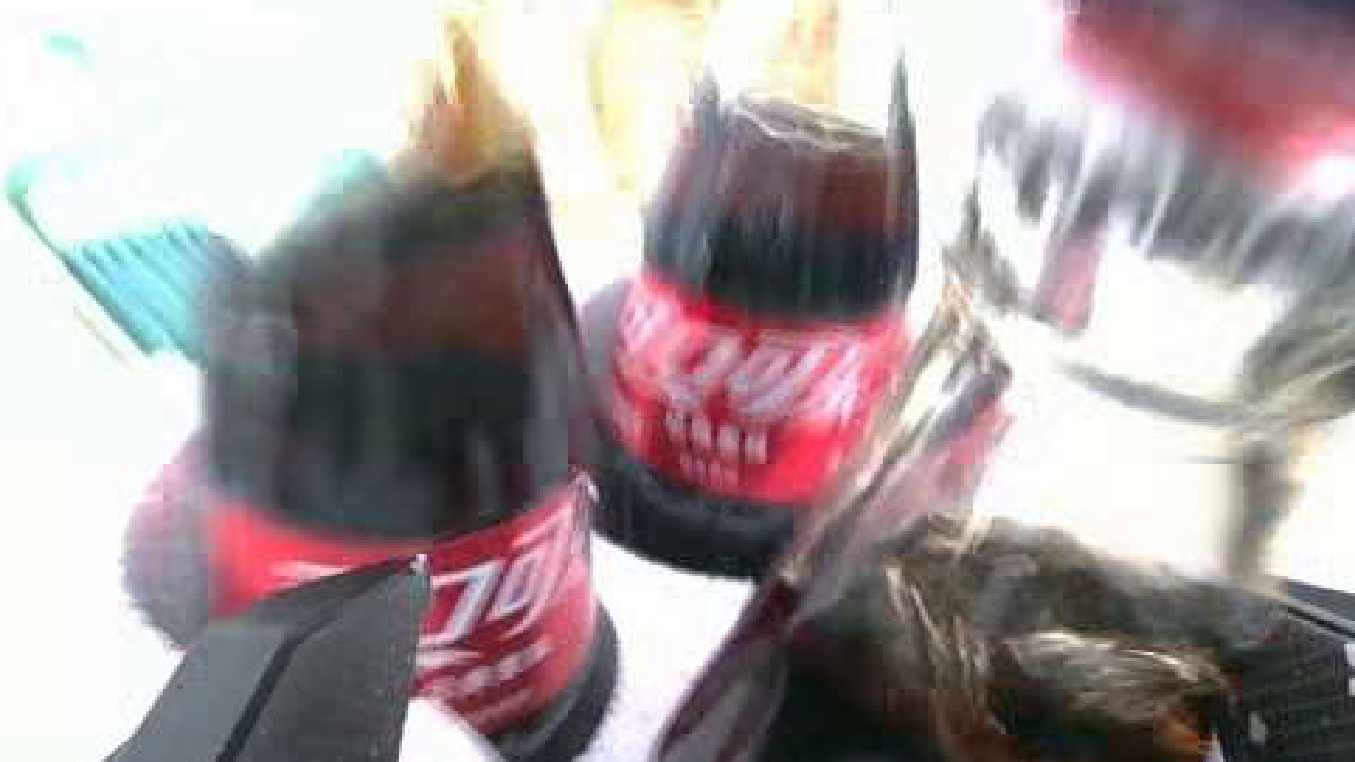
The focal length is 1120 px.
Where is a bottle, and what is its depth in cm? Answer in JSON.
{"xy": [749, 352], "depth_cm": 20.1}
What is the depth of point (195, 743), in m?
0.067
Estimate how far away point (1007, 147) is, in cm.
7.2
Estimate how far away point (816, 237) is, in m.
0.193
